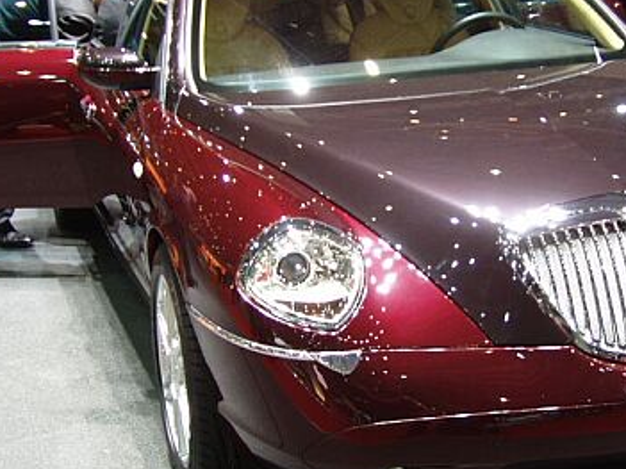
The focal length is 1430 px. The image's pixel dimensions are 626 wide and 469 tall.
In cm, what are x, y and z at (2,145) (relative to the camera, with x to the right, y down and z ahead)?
(-124, -36, 576)

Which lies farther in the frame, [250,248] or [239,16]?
[239,16]

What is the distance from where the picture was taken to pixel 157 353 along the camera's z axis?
410 centimetres

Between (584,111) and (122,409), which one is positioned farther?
(122,409)

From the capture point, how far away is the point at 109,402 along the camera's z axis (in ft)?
15.3

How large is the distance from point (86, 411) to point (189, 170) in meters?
1.27

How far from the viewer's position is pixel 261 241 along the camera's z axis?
3.20 meters

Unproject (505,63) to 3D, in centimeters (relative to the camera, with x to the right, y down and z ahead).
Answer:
(56, -50, 415)

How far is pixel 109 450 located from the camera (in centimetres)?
423

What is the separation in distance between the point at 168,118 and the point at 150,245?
1.17ft

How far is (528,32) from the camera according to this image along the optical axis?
14.2 feet

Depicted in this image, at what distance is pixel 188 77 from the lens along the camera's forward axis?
4.00m

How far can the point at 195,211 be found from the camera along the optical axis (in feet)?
11.4

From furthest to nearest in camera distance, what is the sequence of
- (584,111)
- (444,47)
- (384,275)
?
(444,47)
(584,111)
(384,275)

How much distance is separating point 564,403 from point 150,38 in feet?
6.86

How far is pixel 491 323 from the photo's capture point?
9.74ft

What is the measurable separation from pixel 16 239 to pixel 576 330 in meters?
4.42

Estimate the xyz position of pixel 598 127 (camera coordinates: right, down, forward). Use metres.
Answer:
(0.70, -0.26, 3.46)

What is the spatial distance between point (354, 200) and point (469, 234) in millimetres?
307

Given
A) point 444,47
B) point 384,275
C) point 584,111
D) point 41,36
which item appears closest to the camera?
point 384,275

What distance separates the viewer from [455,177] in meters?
3.23

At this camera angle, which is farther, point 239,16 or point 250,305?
point 239,16

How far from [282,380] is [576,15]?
1.89m
